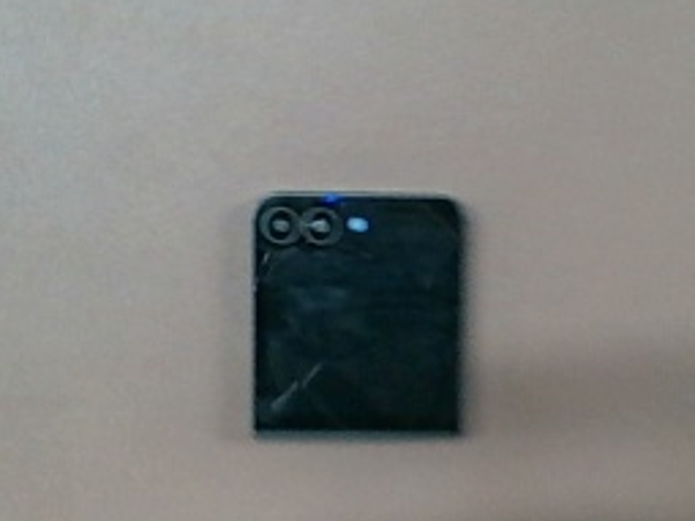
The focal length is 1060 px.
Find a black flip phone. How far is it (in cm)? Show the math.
Location: (355, 276)
Opposite edges: (358, 195), (358, 432)
Apparent size = 432 − 195 = 237 px
True size ≈ 8.3 cm
Depth = focal length × true size / apparent size = 1060 × 8.3 / 237 = 37.1 cm
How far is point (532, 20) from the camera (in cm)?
35.6
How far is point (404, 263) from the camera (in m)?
0.366
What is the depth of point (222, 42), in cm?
35.3
